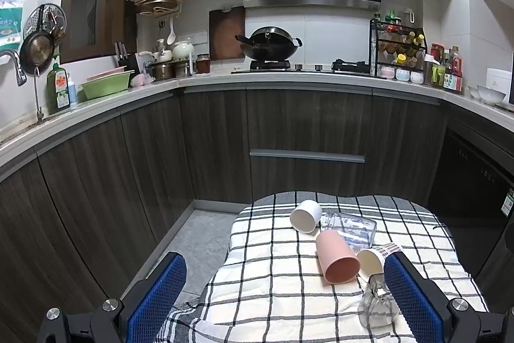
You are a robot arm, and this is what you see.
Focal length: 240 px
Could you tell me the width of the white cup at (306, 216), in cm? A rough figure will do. The white cup at (306, 216): about 8 cm.
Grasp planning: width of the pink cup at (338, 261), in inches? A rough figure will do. Roughly 3 in.
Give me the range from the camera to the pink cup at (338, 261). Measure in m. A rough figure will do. 0.46 m or so.
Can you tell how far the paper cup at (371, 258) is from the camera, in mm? 431 mm, roughly.
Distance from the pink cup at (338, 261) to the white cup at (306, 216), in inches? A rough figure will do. Estimated: 6 in.
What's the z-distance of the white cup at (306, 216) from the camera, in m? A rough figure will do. Close to 0.56 m.
